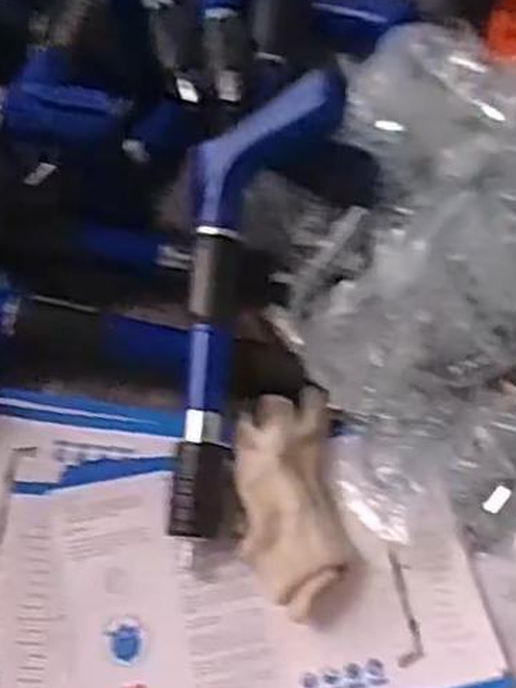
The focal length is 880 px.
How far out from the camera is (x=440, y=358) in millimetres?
621

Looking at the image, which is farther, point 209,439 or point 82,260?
point 82,260

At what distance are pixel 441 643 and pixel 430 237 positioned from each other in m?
0.266

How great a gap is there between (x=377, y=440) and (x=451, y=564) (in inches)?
3.83

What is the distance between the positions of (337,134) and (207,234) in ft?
0.365

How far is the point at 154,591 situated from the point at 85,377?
0.164 metres

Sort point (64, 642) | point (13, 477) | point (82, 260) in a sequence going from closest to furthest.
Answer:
point (64, 642), point (13, 477), point (82, 260)

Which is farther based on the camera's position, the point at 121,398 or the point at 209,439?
the point at 121,398

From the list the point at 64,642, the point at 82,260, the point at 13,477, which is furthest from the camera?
the point at 82,260

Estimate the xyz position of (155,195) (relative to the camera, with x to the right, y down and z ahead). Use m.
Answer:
(-0.078, -0.112, 0.678)

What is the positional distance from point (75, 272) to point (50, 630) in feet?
0.859

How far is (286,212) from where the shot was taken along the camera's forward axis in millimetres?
708

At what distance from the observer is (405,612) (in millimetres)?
557

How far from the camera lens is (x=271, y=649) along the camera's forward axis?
533 millimetres

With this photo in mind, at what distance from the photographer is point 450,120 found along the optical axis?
0.651 m

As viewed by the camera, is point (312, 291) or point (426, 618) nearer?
point (426, 618)

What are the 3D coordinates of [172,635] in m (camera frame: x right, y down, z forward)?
(-0.054, 0.184, 0.538)

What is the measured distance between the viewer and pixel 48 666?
525mm

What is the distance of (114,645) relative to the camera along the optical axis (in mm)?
533

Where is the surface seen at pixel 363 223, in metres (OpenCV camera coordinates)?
(0.075, -0.085, 0.645)

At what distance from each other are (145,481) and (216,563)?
7.3cm

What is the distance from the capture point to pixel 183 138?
2.193 feet

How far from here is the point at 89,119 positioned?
1.971 feet
